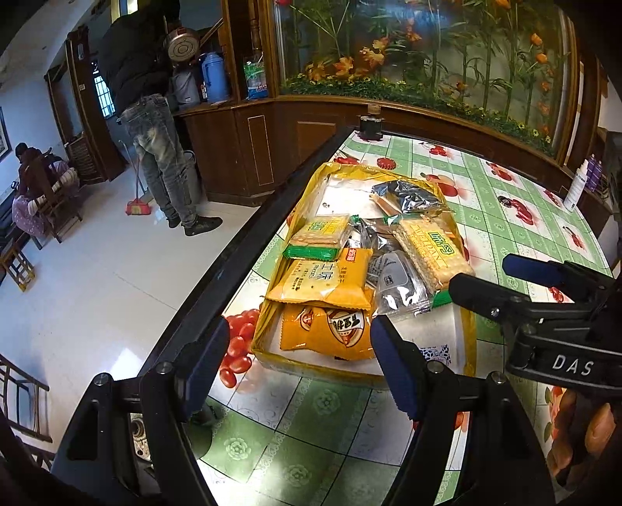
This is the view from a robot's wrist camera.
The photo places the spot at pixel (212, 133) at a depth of 136.4 centimetres.
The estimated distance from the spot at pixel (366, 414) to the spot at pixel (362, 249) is 15.4 centimetres.
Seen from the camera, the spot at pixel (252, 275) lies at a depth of 25.5 centimetres.
